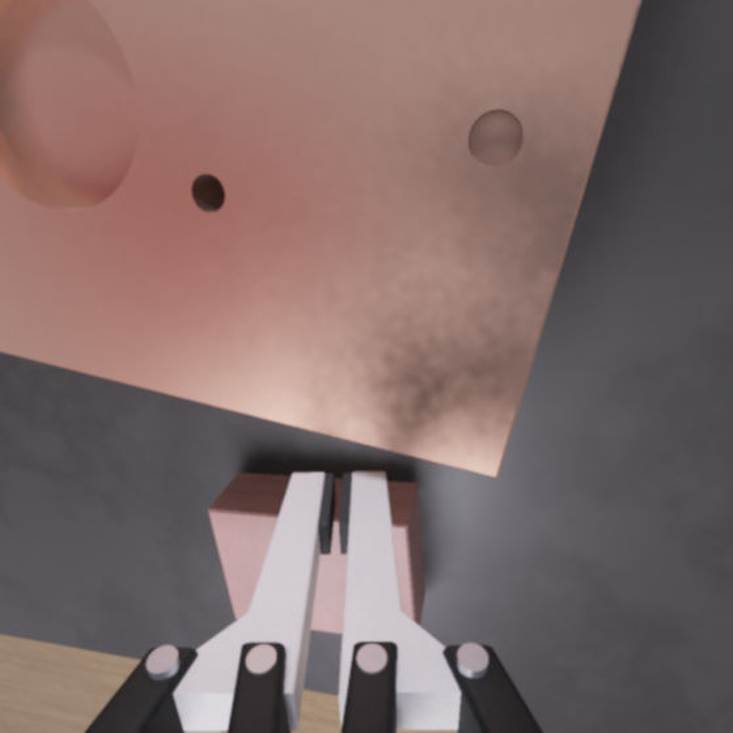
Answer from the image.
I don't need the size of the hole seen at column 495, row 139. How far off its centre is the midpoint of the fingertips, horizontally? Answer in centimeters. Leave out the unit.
8.4
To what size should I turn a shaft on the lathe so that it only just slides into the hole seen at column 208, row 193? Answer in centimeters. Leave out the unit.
0.7
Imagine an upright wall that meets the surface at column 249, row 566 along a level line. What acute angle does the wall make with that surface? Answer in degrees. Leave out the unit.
90
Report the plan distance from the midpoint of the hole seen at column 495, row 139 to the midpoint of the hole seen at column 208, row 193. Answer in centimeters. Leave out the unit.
5.2
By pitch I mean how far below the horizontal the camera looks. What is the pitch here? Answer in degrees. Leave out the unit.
64
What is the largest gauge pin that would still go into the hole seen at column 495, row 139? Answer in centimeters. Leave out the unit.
0.8
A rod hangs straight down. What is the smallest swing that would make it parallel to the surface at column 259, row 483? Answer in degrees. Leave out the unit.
0
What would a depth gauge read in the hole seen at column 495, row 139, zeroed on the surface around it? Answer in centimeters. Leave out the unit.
0.4
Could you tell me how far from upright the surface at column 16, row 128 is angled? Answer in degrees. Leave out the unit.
90
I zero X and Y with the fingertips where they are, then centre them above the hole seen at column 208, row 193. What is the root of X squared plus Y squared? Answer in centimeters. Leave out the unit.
7.2
